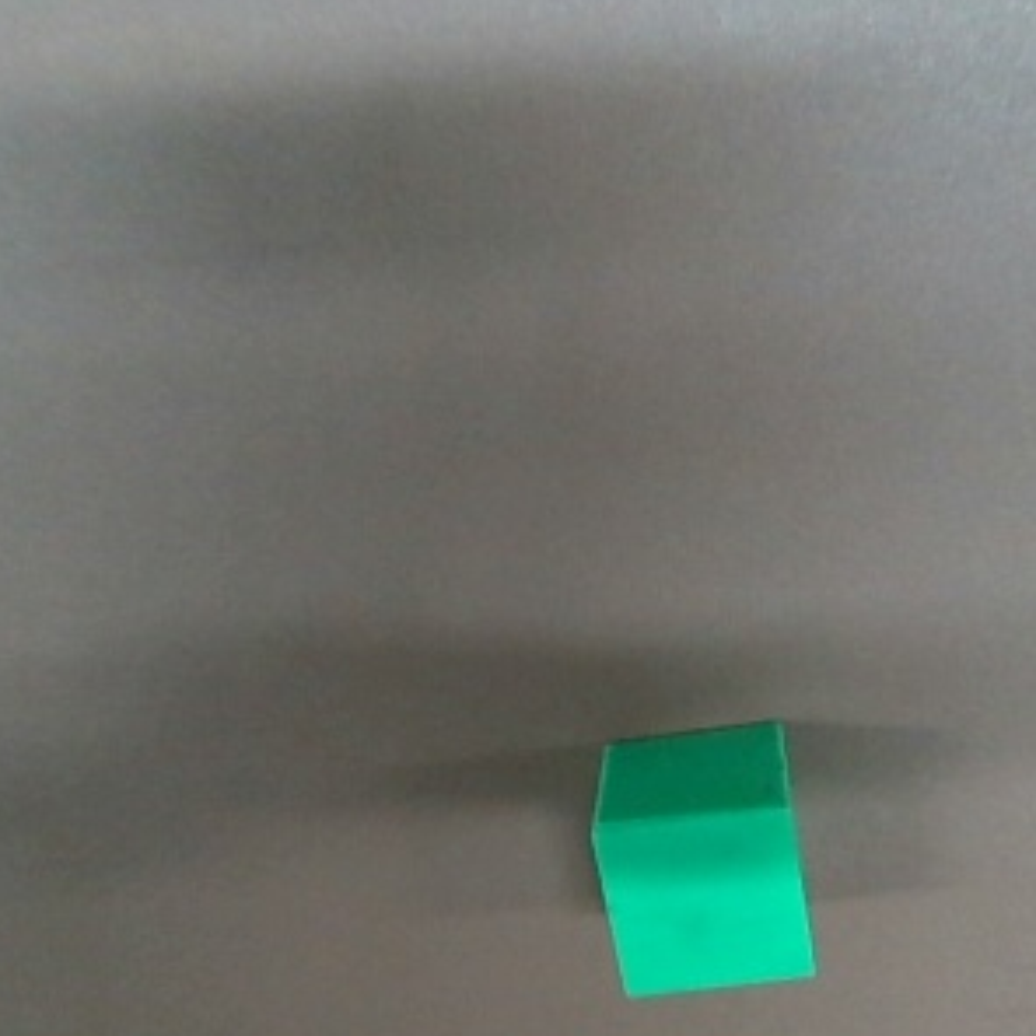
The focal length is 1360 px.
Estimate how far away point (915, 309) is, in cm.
23.7
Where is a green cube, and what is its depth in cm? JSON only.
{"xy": [694, 845], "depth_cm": 23.9}
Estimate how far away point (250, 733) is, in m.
0.274
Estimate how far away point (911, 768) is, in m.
0.268
